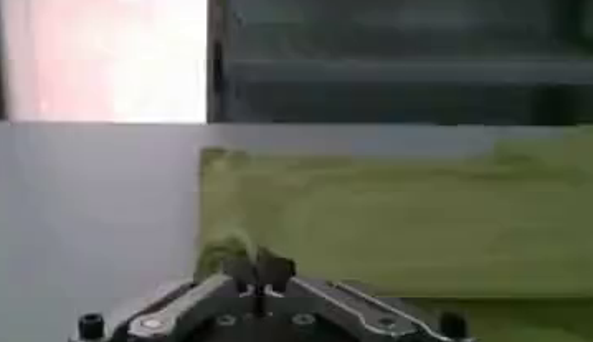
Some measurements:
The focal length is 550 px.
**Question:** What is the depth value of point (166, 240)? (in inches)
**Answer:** 14.0

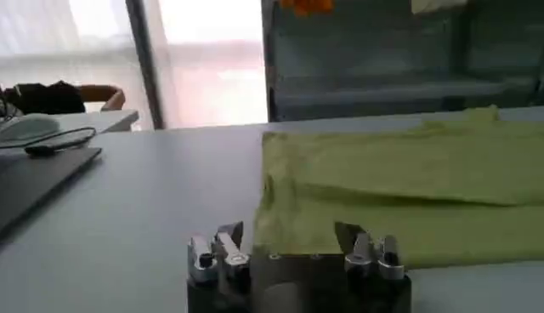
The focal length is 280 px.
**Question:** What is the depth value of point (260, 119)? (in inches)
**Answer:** 66.4

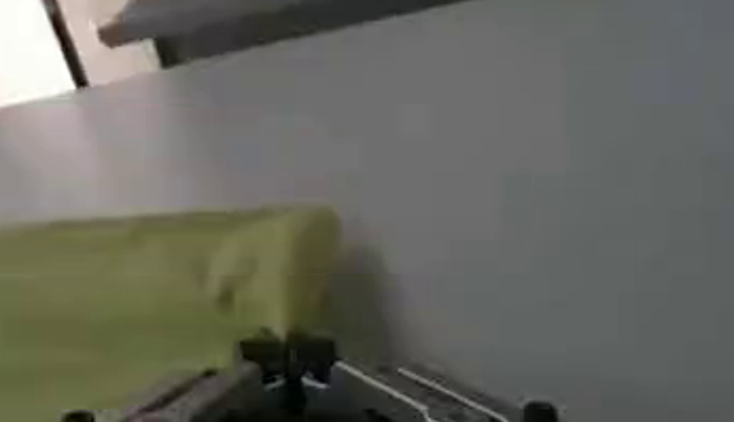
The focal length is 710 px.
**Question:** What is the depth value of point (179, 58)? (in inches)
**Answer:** 59.2

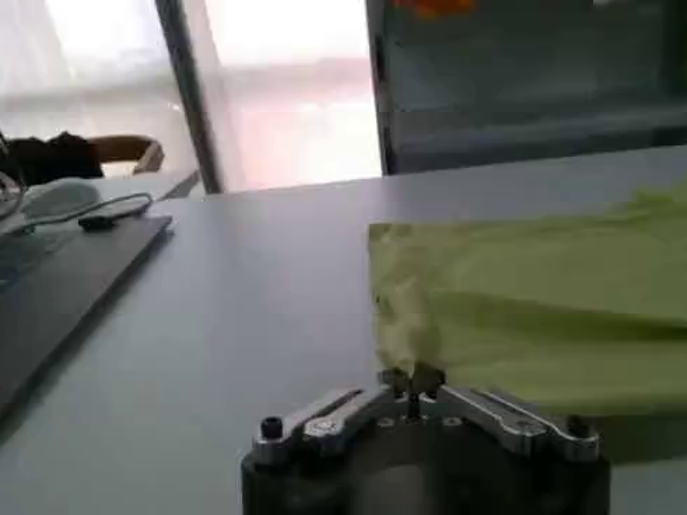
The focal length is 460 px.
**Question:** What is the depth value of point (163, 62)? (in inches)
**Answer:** 68.3

